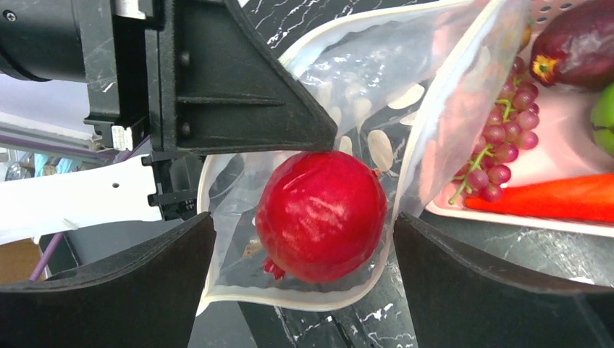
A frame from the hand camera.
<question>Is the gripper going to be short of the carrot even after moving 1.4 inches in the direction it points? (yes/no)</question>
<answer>yes</answer>
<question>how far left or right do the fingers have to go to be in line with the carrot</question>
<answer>Approximately 8.8 inches right.</answer>
